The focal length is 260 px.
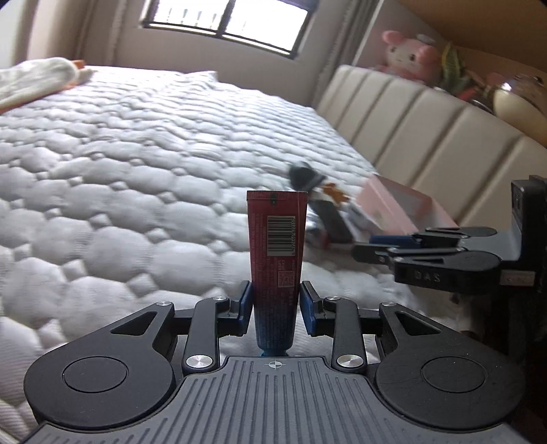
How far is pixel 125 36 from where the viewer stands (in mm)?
1460

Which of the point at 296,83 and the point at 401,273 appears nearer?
the point at 401,273

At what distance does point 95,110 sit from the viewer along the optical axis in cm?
47.7

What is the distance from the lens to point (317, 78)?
79.13 inches

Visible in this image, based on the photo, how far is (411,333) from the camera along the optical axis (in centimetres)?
7.4

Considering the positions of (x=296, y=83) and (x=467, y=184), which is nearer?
(x=467, y=184)

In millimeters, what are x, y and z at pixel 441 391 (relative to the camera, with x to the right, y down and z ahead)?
(40, 40, 42)

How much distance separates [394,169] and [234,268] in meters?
0.618

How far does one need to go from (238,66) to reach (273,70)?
12.08 inches

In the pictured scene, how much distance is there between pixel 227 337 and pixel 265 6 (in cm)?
238.4

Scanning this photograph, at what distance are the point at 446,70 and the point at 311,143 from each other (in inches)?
29.45

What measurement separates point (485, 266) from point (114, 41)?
2.518 m

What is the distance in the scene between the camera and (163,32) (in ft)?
5.051

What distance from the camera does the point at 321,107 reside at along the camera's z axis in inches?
50.59

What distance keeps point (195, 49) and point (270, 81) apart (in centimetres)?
72.2

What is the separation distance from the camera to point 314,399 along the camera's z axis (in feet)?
0.154

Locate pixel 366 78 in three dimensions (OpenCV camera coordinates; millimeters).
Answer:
(398, -632, 922)

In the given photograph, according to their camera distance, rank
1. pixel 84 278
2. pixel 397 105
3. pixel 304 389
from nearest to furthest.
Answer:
1. pixel 304 389
2. pixel 84 278
3. pixel 397 105

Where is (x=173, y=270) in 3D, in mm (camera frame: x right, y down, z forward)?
(-97, 44, 231)

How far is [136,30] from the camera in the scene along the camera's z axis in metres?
1.455

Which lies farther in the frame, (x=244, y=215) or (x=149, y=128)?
(x=149, y=128)

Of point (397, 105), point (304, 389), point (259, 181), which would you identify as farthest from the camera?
point (397, 105)

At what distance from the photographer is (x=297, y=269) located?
0.380 feet
